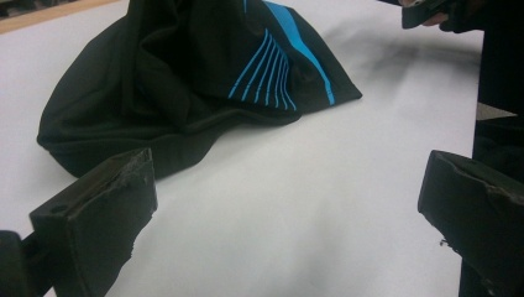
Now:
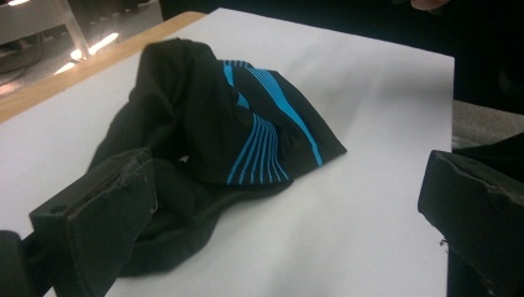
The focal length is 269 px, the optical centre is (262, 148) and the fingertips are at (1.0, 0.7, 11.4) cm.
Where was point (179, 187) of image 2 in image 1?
[174, 89]
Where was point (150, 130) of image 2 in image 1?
[149, 27]
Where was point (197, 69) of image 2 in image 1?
out of view
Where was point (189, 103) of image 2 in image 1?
[196, 4]
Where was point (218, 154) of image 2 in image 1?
[222, 62]
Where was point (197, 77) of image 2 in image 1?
out of view
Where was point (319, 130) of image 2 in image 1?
[333, 71]
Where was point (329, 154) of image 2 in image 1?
[342, 94]
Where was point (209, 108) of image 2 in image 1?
[217, 10]
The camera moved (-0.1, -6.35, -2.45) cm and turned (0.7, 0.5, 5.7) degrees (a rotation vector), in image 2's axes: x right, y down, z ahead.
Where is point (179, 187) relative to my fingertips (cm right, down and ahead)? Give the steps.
Match in image 1: (174, 89)
Lens distortion: small
Without the rotation = (174, 89) rotated by (-0.7, -0.5, -5.7) degrees = (166, 101)
Parallax in y = 101 - 187 = -86 px
Pixels from centre = 101 - 148 = -47 px
Depth = (focal length * move down - pixels from centre * move ahead) / parallax = (269 * (-6.35) - (-47) * (-2.45)) / (-86) = (-1708.15 - 115.15) / (-86) = -1823.3 / (-86) = 21.2 cm
Right of the camera = (x - centre x) * depth / focal length = (179 - 262) * 21.2 / 269 = -6.5 cm
Down from the camera = (y - centre y) * depth / focal length = (187 - 148) * 21.2 / 269 = 3.1 cm
From the fingertips = (right, down, depth) - fingertips = (-6.5, 3.1, 21.2) - (1.0, 0.7, 11.4) = (-7.5, 2.4, 9.8) cm
Between the fingers? no
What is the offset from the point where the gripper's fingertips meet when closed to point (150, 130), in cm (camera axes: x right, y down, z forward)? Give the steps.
Match in image 1: (149, 27)
Lens distortion: small
Without the rotation = (149, 27) rotated by (-0.7, -0.5, -5.7) degrees = (136, 42)
Parallax in y = 42 - 130 = -88 px
Pixels from centre = 42 - 148 = -106 px
Depth = (focal length * move down - pixels from centre * move ahead) / parallax = (269 * (-6.35) - (-106) * (-2.45)) / (-88) = (-1708.15 - 259.7) / (-88) = -1967.85 / (-88) = 22.4 cm
Right of the camera = (x - centre x) * depth / focal length = (150 - 262) * 22.4 / 269 = -9.3 cm
Down from the camera = (y - centre y) * depth / focal length = (130 - 148) * 22.4 / 269 = -1.5 cm
From the fingertips = (right, down, depth) - fingertips = (-9.3, -1.5, 22.4) - (1.0, 0.7, 11.4) = (-10.3, -2.2, 11.0) cm
Between the fingers? no
